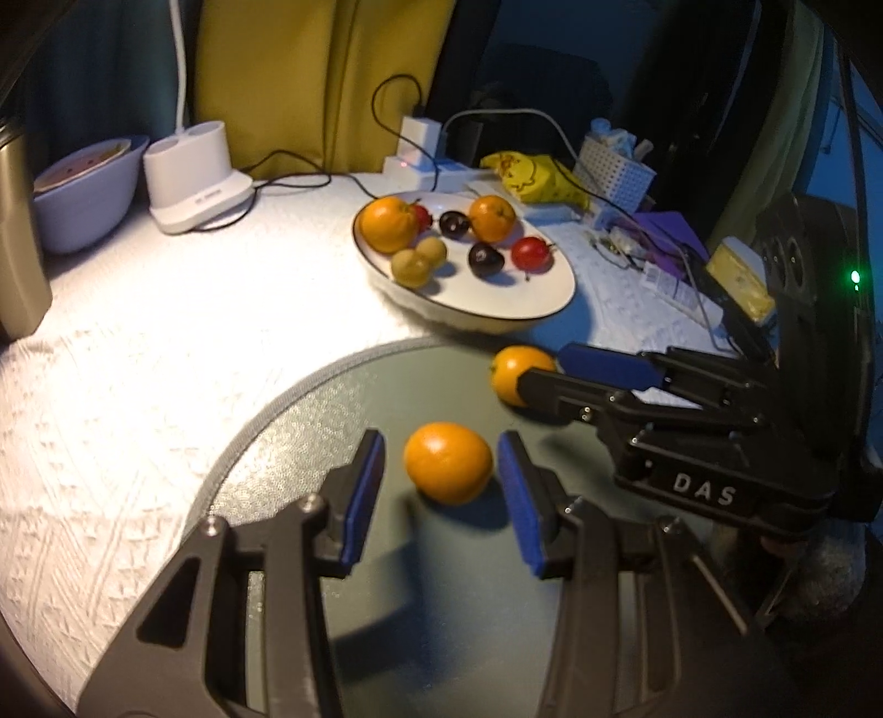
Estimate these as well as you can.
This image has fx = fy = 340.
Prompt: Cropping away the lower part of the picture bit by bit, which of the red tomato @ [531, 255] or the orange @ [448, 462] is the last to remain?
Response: The red tomato

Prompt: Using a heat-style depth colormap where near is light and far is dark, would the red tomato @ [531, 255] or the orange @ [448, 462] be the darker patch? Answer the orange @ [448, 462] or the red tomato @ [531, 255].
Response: The red tomato

